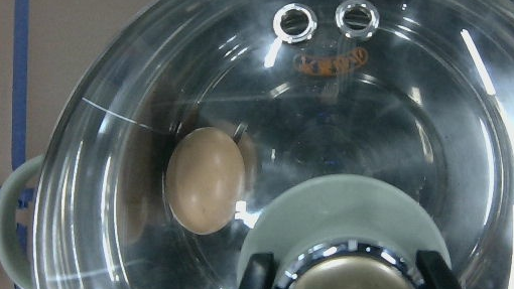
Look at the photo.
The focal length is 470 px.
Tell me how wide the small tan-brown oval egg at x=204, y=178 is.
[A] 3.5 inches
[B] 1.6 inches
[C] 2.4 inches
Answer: [B]
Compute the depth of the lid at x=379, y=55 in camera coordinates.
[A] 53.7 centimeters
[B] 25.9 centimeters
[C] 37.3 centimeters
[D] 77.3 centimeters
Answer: [B]
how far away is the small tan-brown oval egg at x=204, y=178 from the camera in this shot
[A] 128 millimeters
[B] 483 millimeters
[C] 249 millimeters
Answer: [C]
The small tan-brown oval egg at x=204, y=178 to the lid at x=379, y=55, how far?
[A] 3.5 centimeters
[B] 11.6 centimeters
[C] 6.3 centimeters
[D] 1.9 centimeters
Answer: [B]
